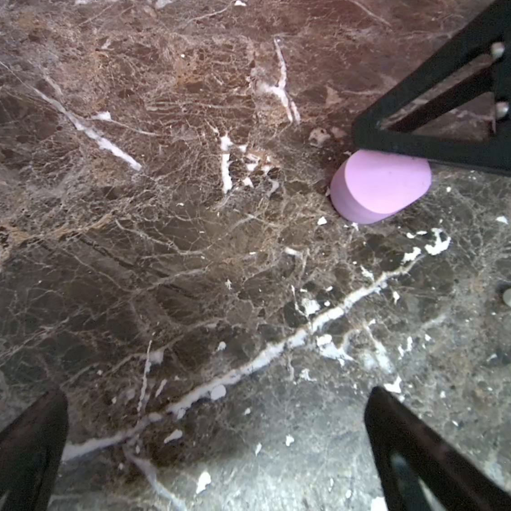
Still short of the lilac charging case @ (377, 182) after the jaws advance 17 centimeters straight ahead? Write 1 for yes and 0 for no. 0
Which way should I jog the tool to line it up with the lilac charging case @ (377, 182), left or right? right
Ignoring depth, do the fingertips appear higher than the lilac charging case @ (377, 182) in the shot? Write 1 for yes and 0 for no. 0
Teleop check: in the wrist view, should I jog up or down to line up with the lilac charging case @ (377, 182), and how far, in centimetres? 3 centimeters up
